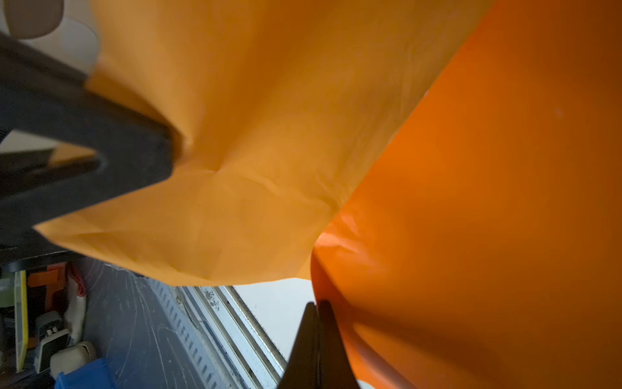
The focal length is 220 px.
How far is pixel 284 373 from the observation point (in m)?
0.061

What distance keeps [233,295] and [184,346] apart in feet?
0.417

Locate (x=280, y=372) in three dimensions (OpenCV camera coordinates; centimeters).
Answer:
(-1.0, 4.7, 5.9)

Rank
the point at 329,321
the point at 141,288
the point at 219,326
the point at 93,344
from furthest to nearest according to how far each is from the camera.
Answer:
the point at 93,344, the point at 141,288, the point at 219,326, the point at 329,321

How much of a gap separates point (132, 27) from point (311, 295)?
19.3cm

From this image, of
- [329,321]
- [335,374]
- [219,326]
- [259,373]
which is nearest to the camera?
[335,374]

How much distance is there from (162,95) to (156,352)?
0.418m

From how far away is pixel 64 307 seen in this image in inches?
19.77

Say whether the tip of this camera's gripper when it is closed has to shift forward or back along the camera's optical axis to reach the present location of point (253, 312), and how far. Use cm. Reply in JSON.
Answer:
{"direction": "forward", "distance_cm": 13.5}

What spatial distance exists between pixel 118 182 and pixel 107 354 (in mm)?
576

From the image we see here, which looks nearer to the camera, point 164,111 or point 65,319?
point 164,111

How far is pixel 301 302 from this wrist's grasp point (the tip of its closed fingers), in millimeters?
116

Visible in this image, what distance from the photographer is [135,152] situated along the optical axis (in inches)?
2.66

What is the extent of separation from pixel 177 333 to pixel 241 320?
134 millimetres

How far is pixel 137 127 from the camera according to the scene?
0.064 metres

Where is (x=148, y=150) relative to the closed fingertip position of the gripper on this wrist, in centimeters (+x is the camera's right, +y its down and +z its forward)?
(-5.3, -6.2, -2.6)

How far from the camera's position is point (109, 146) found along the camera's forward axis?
6.3cm

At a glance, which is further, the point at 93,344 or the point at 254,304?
the point at 93,344

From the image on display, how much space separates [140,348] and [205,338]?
190 mm

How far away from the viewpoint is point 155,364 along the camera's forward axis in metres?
0.329

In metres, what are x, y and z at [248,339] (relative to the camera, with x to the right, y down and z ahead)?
(-0.075, 0.151, 0.234)

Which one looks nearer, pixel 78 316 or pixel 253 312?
pixel 253 312

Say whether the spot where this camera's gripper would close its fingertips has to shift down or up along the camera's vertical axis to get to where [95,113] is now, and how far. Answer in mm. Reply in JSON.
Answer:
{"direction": "up", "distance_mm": 69}

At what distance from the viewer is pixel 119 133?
0.205 ft

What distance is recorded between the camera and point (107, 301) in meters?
0.416

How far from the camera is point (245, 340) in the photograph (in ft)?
0.774

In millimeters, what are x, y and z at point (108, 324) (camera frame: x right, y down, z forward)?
(-404, 243, 417)
